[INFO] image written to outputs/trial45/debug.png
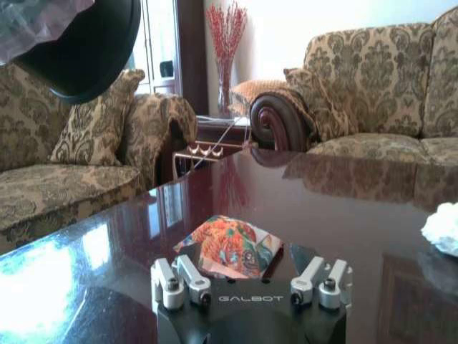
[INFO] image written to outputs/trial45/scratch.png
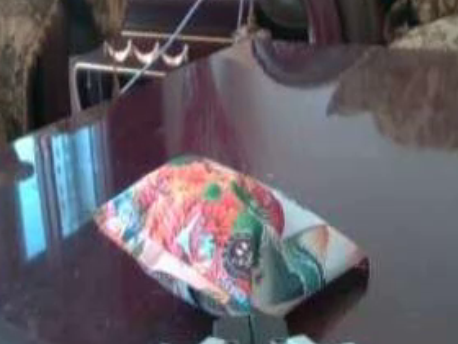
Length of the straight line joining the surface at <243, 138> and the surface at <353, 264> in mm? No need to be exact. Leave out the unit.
201
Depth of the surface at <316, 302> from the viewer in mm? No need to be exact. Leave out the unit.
249
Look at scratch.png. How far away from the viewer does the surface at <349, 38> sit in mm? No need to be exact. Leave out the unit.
1206
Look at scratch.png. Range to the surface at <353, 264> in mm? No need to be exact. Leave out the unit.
263
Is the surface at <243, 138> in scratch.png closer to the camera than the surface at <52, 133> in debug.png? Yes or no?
Yes
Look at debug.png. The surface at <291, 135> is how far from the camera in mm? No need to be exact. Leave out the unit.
1217
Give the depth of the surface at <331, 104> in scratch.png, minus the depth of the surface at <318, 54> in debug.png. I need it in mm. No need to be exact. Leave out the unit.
-1109
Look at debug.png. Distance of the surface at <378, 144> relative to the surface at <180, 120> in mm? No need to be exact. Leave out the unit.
913
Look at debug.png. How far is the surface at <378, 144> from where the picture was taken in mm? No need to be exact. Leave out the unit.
1064
